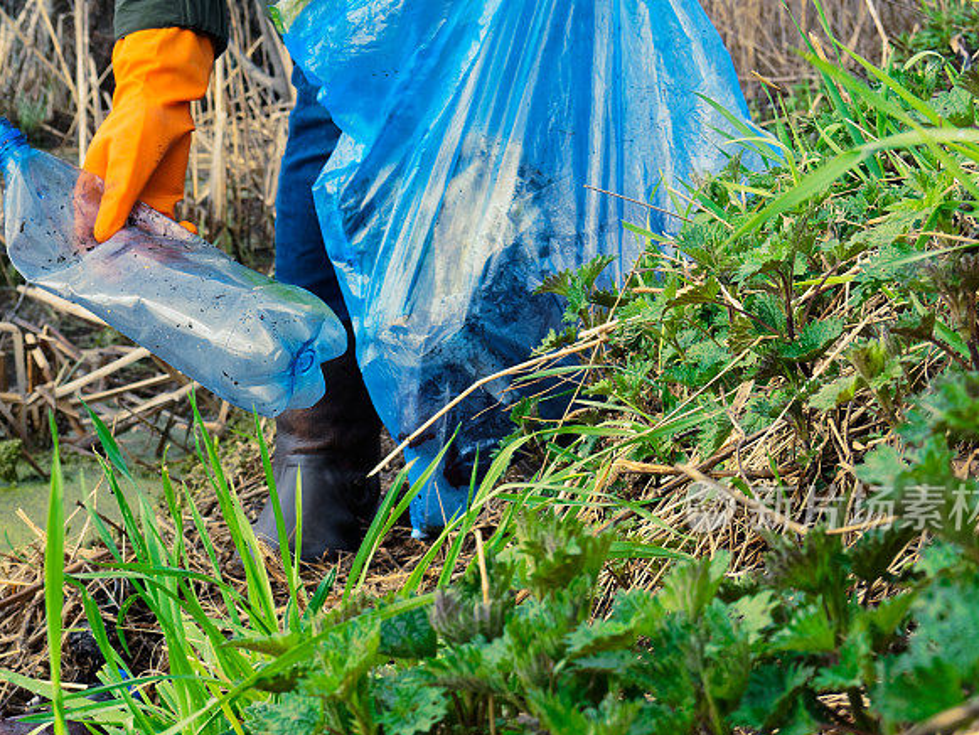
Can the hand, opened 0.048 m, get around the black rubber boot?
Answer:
no
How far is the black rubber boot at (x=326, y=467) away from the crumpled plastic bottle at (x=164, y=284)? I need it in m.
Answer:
0.20 m
